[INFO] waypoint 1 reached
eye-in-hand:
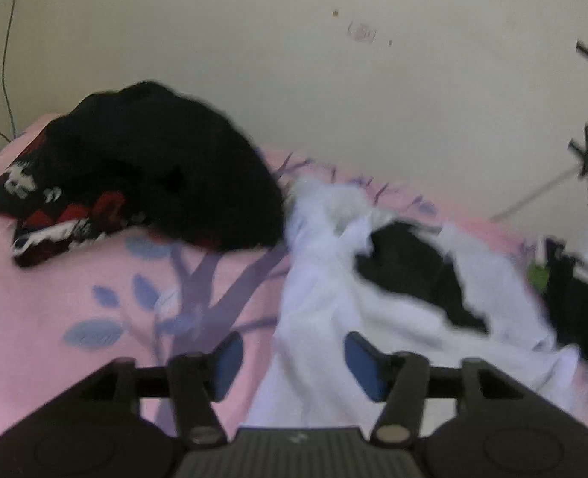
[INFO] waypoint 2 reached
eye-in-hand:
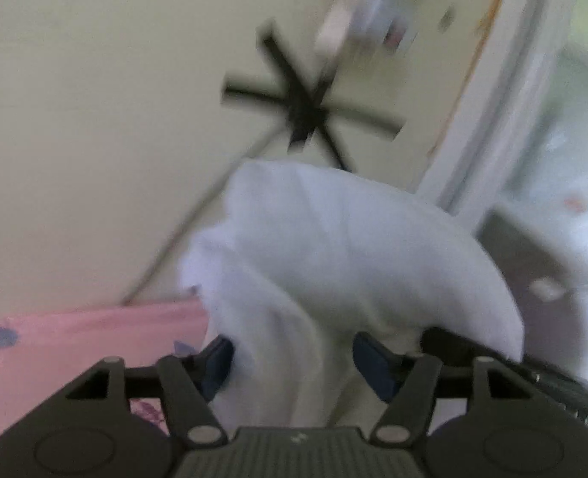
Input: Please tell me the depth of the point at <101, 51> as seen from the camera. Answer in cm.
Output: 17.7
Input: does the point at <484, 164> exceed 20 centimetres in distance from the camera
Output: yes
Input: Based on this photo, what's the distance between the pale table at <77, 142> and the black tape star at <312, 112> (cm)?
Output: 22.5
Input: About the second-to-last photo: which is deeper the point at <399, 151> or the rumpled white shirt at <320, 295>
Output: point at <399, 151>
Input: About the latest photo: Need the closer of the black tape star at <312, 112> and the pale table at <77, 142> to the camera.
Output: pale table
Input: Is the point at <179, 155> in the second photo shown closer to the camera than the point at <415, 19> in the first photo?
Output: yes
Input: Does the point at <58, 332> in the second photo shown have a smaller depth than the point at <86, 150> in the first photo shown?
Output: no
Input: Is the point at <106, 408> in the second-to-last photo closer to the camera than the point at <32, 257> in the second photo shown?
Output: yes
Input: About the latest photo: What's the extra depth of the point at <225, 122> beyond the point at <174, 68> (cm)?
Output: 5.4
